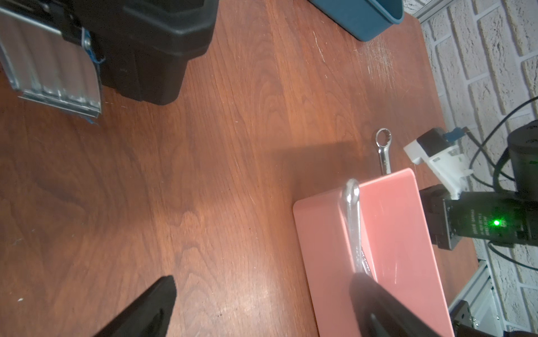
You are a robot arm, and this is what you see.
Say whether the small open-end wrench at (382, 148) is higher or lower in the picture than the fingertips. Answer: Higher
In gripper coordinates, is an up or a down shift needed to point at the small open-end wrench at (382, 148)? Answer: Down
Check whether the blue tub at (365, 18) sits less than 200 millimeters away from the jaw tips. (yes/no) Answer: No
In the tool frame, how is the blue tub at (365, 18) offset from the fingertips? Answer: Right by 178 millimeters; up by 164 millimeters; forward by 353 millimeters
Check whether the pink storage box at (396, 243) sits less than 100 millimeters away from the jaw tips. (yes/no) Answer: No
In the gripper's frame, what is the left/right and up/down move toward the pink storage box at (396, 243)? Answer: Right by 192 millimeters; down by 127 millimeters
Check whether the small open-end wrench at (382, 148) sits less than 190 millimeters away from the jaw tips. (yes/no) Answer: No
